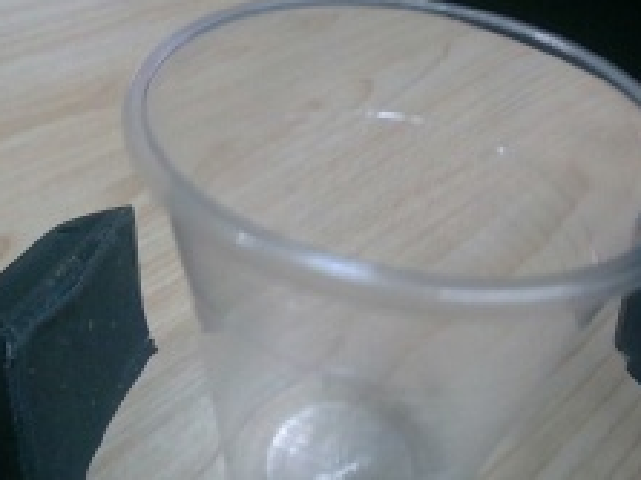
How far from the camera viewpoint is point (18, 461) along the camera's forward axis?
0.066 meters

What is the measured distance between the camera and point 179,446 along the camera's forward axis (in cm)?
14.3

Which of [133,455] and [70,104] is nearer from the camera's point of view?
[133,455]

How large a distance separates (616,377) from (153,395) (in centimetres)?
12.1

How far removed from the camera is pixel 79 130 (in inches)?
9.22

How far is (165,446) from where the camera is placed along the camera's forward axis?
142 millimetres

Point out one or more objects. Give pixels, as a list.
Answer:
- clear plastic cup (406, 300)

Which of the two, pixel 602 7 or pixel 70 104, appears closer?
pixel 70 104

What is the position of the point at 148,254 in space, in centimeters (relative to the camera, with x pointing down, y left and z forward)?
(0.4, 5.2, 18.8)

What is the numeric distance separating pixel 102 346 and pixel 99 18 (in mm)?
271

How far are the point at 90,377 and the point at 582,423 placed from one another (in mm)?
124

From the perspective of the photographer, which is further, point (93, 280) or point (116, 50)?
point (116, 50)

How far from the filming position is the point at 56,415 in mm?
72

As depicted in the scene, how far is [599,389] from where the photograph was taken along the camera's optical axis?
0.538ft

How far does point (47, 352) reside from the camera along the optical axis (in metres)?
0.069

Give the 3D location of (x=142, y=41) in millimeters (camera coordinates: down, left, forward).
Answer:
(-94, 85, 295)

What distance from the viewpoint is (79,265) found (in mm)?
79

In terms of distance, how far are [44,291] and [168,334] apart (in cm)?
9.7
